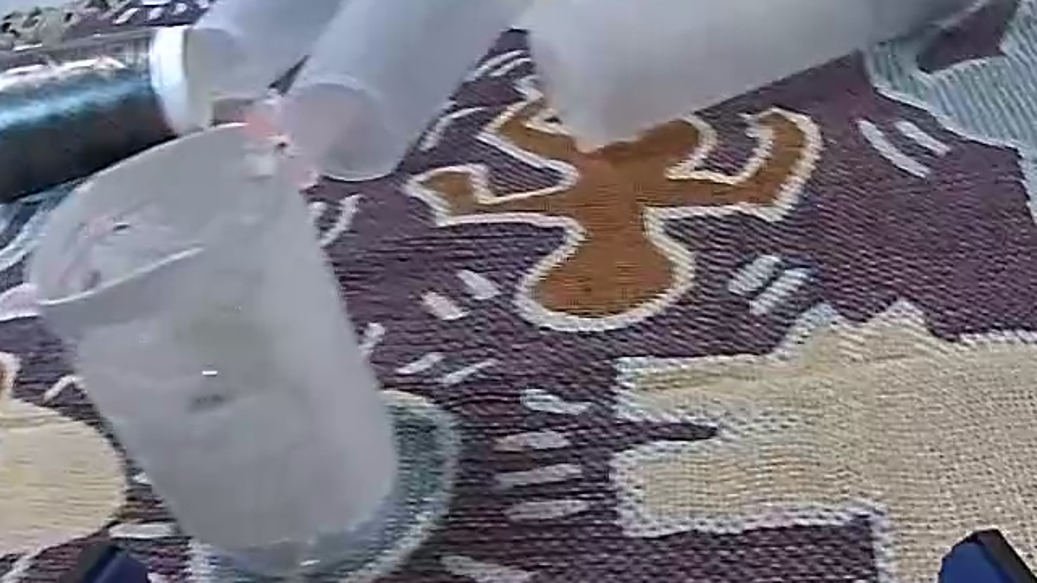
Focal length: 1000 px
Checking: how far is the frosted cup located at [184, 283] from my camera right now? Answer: Looks like 0.197 m.
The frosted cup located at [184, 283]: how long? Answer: Best guess, 0.107 m.
